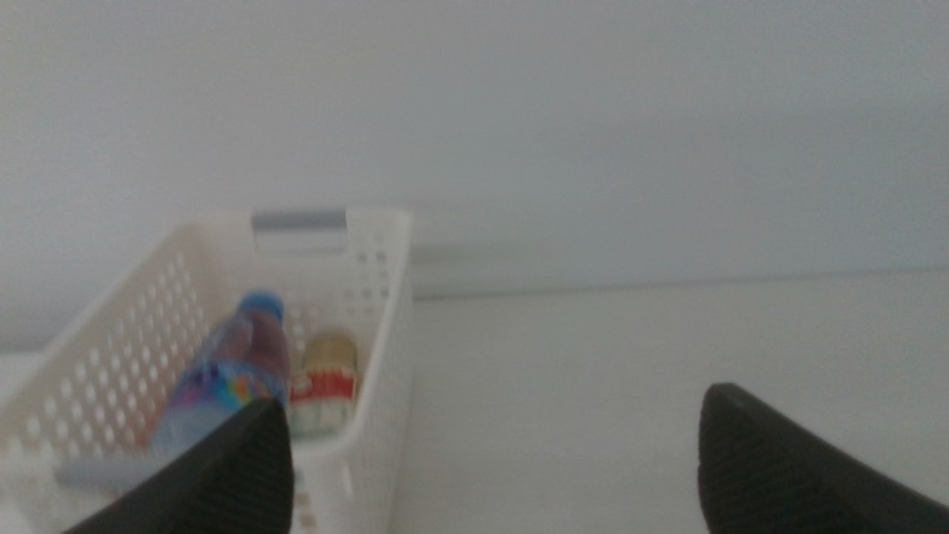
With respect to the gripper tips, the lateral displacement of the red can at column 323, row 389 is 105 mm left.
